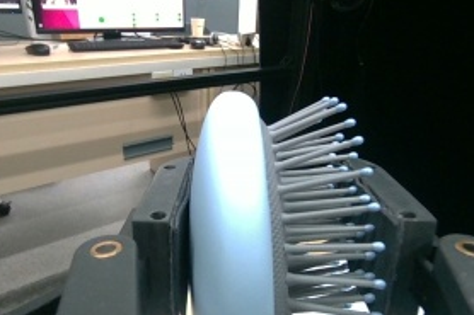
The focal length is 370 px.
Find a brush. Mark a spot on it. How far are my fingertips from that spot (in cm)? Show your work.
Where the fingertips would meet: pixel (260, 189), depth ≈ 11.4 cm
Brush: pixel (282, 295), depth ≈ 7.3 cm
Forward = object depth - fingertip depth = 7.3 - 11.4 = -4.1 cm
Right of the fingertips ≈ 0.1 cm
Down from the fingertips ≈ 1.8 cm
Distance = √(forward² + right² + down²) = √((-4.1)² + 0.1² + 1.8²) = 4.5 cm
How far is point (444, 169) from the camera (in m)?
1.16
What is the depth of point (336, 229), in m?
0.09
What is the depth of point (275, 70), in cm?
127.3
